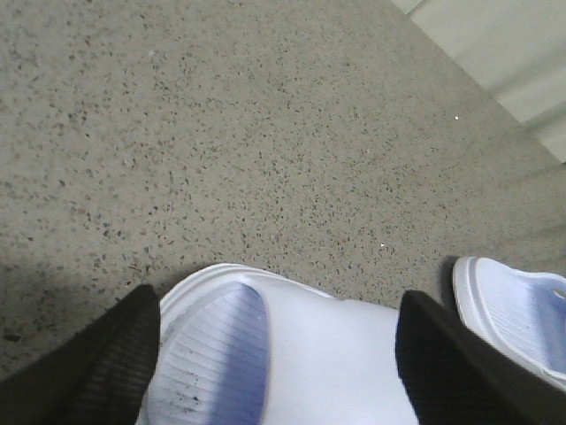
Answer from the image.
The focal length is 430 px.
<question>What depth does the camera see point (381, 286) at? A rough figure will do. Tell me briefly.</question>
<answer>About 303 mm.</answer>
<question>Please tell me the depth of point (149, 359) as seen from the camera. A rough figure will do. Tell me briefly.</question>
<answer>Roughly 103 mm.</answer>
<question>Okay, point (37, 184) versus point (133, 150): which one's closer to the camera? Answer in a sentence.</question>
<answer>The nearer one is point (37, 184).</answer>
<question>Distance of point (439, 107) from camera < 760 mm? Yes or no?</question>
<answer>yes</answer>
<question>Farther one, point (118, 258) or point (511, 178)? Tell me briefly.</question>
<answer>Probably point (511, 178).</answer>
